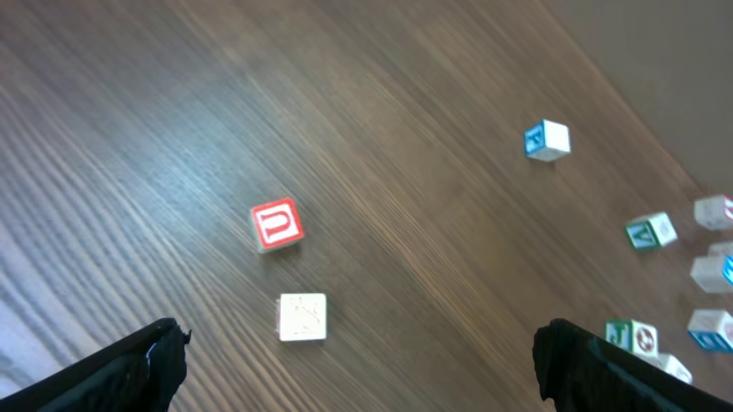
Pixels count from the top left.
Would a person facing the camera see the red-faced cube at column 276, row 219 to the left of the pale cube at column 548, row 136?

No.

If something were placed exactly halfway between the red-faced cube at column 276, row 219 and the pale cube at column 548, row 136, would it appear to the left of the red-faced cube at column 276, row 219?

No.

